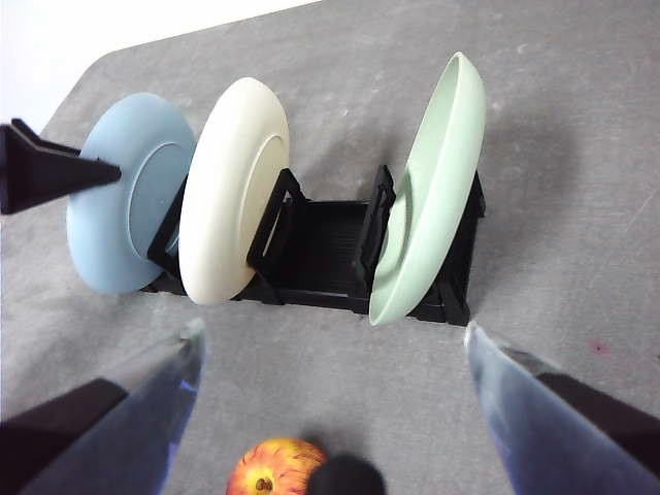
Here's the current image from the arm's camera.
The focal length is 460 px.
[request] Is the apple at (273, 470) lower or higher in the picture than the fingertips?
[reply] The apple at (273, 470) is lower in the picture.
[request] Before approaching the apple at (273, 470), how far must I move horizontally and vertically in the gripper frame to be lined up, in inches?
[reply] It's 1.6 in left and 6.9 in down.
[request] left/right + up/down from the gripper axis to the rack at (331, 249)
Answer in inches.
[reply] Move 0.2 in left and 3.9 in down.
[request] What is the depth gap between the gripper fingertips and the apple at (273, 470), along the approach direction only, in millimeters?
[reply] I'd say 116 mm.
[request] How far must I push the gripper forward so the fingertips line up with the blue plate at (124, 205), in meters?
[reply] Approx. 0.272 m.
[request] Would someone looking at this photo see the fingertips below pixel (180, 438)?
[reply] No.
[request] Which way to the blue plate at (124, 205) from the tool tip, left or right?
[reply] The blue plate at (124, 205)? left.
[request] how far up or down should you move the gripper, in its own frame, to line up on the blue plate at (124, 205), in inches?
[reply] You'd move 1.6 in down.
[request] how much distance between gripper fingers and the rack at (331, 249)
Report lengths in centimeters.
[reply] Roughly 33.3 cm.
